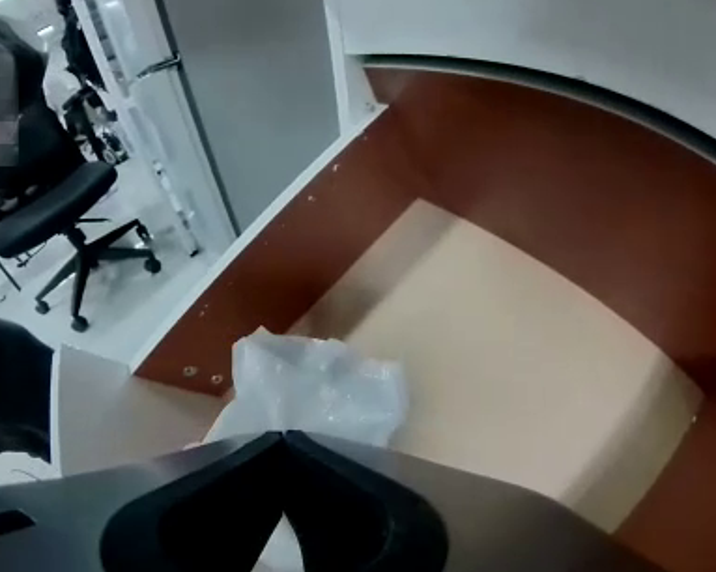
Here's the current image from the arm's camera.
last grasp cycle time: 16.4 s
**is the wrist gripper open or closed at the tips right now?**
The gripper's tips are closed together.

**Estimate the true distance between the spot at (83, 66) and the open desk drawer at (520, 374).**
138.6cm

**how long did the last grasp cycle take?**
16.4 s

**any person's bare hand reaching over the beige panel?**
No, none there.

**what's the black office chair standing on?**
The pale floor.

